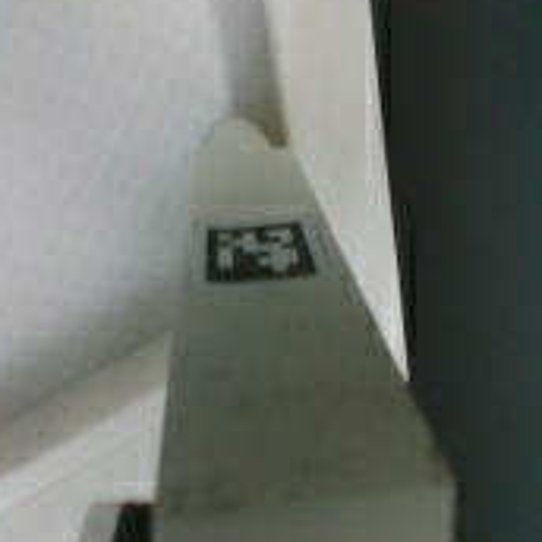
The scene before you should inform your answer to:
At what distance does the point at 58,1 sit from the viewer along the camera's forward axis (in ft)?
0.516

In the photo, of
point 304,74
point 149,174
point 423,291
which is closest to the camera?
point 304,74

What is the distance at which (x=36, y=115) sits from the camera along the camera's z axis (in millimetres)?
162

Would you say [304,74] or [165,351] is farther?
[165,351]

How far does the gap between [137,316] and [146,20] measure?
5.9 cm

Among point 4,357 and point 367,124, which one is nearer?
point 367,124

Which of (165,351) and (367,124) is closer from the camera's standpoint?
(367,124)

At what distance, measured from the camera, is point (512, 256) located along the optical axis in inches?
7.91

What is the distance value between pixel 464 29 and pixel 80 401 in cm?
15.4

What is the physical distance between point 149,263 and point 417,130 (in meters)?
0.101

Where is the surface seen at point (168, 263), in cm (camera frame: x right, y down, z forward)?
(-3.7, -0.2, 17.8)

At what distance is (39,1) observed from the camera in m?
0.156

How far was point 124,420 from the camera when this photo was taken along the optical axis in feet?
0.534

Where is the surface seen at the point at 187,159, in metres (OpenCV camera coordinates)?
(-0.029, -0.022, 0.173)

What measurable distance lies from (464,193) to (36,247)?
0.515 ft

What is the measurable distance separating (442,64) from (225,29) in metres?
0.078

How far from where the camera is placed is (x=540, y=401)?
216 mm

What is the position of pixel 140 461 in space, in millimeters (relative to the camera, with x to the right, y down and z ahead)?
(-44, 36, 165)

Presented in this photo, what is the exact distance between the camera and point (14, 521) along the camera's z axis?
0.529 ft

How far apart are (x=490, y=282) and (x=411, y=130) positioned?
1.96 inches

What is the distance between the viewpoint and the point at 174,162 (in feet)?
0.566

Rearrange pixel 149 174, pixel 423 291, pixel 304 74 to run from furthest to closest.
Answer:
pixel 423 291 → pixel 149 174 → pixel 304 74

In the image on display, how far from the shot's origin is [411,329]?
20.1cm
